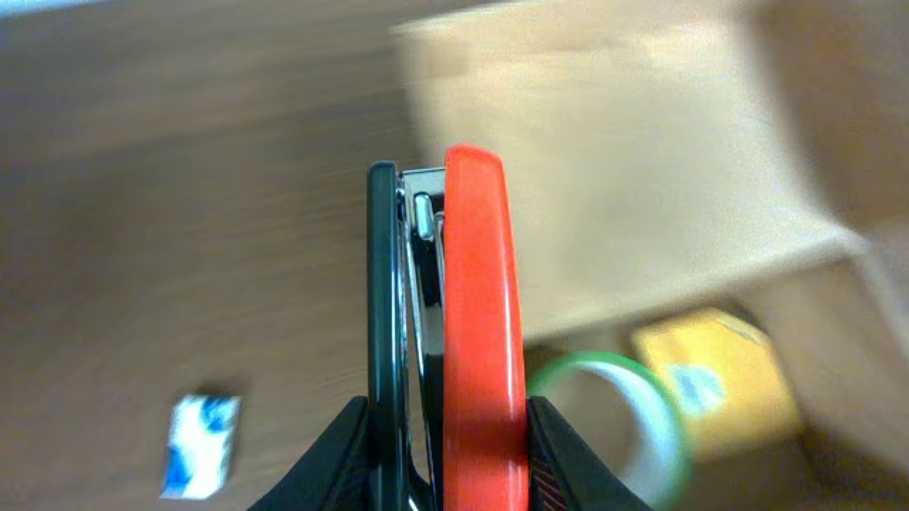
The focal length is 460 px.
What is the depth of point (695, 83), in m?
0.237
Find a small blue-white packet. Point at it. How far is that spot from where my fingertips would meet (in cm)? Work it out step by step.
Where the fingertips would meet: pixel (451, 419), depth ≈ 9.5 cm
Small blue-white packet: pixel (203, 420), depth ≈ 28.0 cm
Forward = object depth - fingertip depth = 28.0 - 9.5 = 18.5 cm
Right of the fingertips ≈ -15.4 cm
Down from the fingertips ≈ 6.7 cm
Distance = √(forward² + right² + down²) = √(18.5² + (-15.4)² + 6.7²) = 25.0 cm
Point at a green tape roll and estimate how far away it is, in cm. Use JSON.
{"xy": [655, 474], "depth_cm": 24.7}
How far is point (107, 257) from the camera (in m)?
0.325
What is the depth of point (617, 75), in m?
0.235
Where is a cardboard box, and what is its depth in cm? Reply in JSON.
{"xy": [689, 121], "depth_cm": 23.4}
